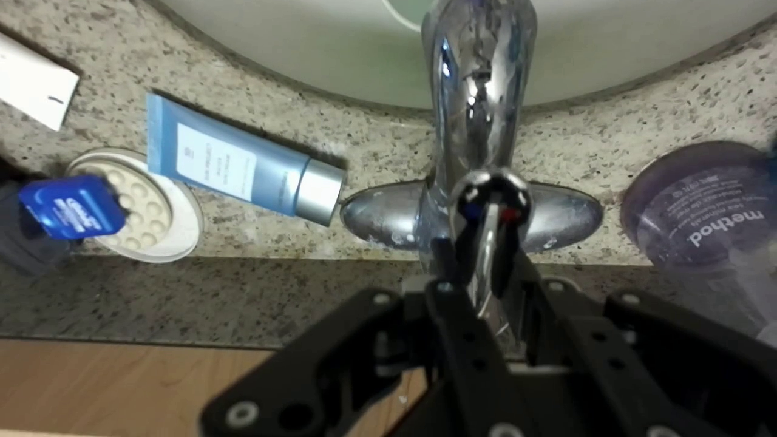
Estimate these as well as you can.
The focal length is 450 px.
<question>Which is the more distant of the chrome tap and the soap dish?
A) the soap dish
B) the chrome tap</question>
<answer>A</answer>
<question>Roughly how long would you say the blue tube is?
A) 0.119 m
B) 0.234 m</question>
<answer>A</answer>
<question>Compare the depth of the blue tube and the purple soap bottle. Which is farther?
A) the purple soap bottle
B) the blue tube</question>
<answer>B</answer>
